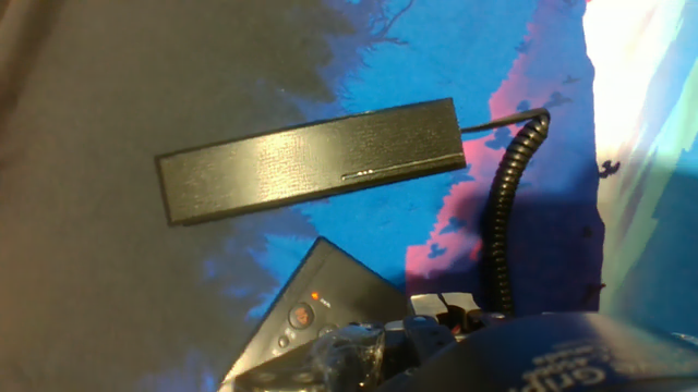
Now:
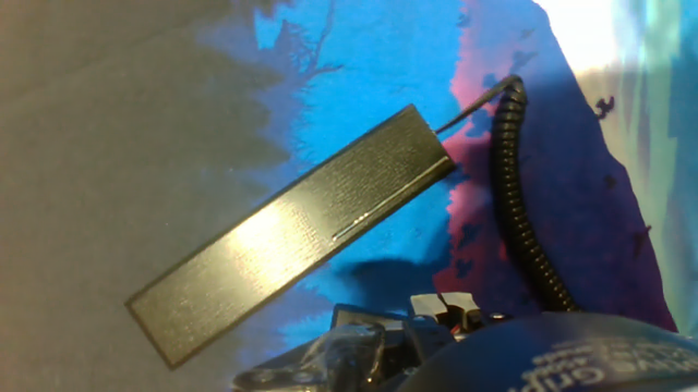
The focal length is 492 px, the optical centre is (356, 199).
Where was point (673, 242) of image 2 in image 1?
[617, 303]
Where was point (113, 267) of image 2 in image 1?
[154, 128]
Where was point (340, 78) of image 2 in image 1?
[402, 54]
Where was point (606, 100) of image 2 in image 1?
[612, 164]
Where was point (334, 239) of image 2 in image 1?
[343, 178]
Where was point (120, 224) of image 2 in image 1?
[174, 96]
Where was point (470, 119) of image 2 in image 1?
[494, 132]
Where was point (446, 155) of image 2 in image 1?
[462, 152]
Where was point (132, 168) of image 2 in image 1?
[203, 55]
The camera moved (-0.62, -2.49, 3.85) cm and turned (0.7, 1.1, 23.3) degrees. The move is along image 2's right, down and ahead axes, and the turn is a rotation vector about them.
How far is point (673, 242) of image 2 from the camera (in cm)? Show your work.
Match in image 1: (617, 303)
Lens distortion: small
Without the rotation = (617, 303) rotated by (-0.7, -1.1, -23.3) degrees = (626, 199)
Shift in x = 626 − 673 = -47 px
Pixels from centre = 626 − 356 = 270 px
Depth = (focal length × move right − pixels from centre × move ahead) / shift = (492 × (-0.62) − 270 × 3.85) / (-47) = (-305.04 − 1039.5) / (-47) = -1344.54 / (-47) = 28.6 cm
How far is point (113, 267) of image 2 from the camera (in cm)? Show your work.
Match in image 1: (154, 128)
Lens distortion: small
Without the rotation = (154, 128) rotated by (-0.7, -1.1, -23.3) degrees = (133, 222)
Shift in y = 222 − 267 = -45 px
Pixels from centre = 222 − 199 = 23 px
Depth = (focal length × move down − pixels from centre × move ahead) / shift = (492 × (-2.49) − 23 × 3.85) / (-45) = (-1225.08 − 88.55) / (-45) = -1313.63 / (-45) = 29.2 cm
